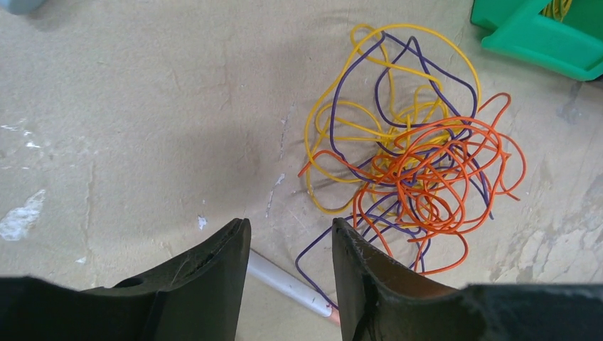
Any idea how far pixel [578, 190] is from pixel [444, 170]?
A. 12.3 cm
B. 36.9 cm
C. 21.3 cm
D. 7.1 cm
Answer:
C.
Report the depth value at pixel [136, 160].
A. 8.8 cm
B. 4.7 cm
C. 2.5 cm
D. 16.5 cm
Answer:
D.
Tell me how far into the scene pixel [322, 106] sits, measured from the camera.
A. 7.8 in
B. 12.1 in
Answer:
A.
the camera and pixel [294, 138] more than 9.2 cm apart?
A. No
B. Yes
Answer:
B.
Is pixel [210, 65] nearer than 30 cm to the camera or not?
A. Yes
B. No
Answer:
A.
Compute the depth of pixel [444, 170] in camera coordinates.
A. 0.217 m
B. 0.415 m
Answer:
A.
